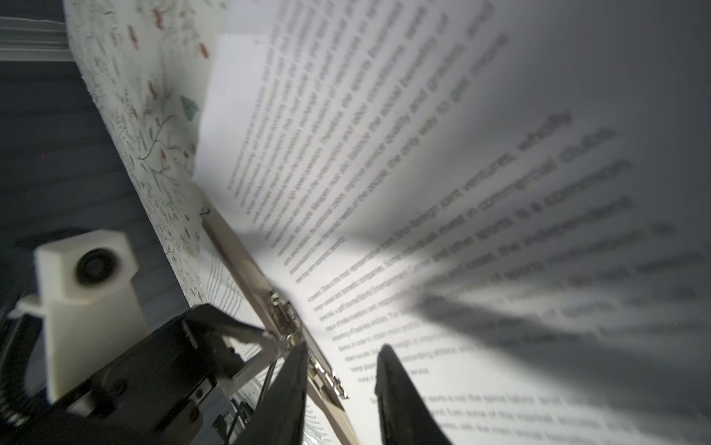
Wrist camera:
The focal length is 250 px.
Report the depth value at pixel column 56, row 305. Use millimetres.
I'd say 133 millimetres.

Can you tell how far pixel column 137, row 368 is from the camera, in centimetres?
Somewhere near 15.5 centimetres.

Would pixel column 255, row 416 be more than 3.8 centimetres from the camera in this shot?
yes

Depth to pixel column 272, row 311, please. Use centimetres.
About 19.7 centimetres from the camera.

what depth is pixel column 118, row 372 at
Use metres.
About 0.146 metres.

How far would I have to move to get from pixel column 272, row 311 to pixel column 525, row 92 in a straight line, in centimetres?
Just about 19.6 centimetres.

